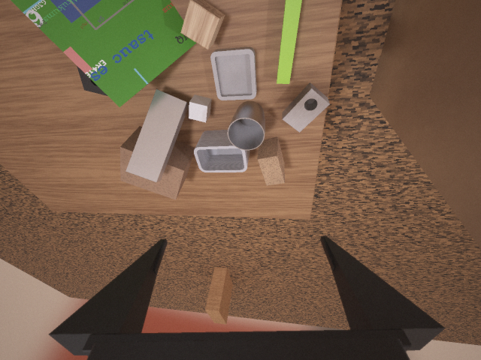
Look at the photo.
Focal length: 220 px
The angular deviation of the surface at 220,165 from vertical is 0°.
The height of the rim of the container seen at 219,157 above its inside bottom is 5.2 cm.
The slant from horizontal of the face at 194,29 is 0°.
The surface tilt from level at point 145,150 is 41°.
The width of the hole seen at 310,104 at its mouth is 2.0 cm.
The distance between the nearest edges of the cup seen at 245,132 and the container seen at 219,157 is 0.5 cm.
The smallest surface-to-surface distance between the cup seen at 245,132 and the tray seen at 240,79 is 0.7 cm.
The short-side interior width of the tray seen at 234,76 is 5.4 cm.
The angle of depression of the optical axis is 46°.
